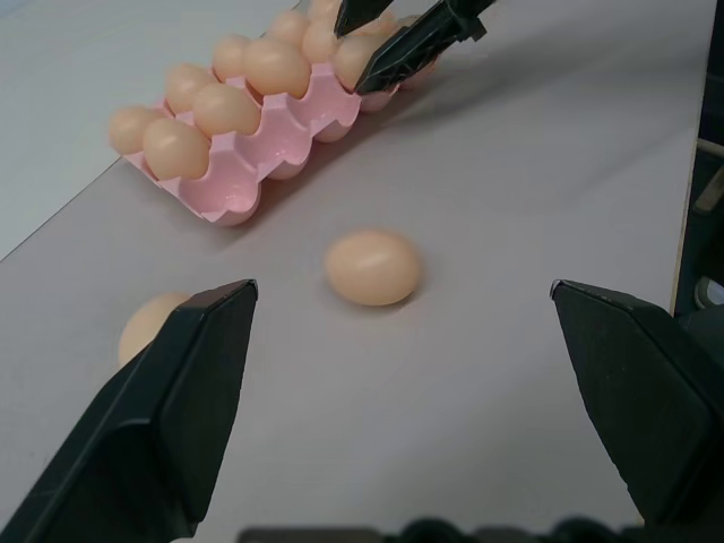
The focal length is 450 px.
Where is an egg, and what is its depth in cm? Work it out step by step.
Pixel: (373, 266)
Edges: (325, 268), (422, 268)
Apparent size = 422 - 325 = 97 px
Physical size ~ 4.9 cm
Depth = focal length * physical size / apparent size = 450 * 4.9 / 97 = 22.7 cm
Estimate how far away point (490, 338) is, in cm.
21.2
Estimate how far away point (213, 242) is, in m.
0.28
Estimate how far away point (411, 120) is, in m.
0.33
